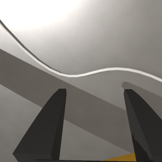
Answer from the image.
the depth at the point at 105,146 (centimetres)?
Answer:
34.3 cm
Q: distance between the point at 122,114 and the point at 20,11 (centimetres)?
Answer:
25.7 cm
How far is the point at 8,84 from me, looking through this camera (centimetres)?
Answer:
31.9 cm
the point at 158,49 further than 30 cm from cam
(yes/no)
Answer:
no
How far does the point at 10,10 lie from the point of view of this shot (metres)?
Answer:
0.237 m
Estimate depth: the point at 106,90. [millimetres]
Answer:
268 mm
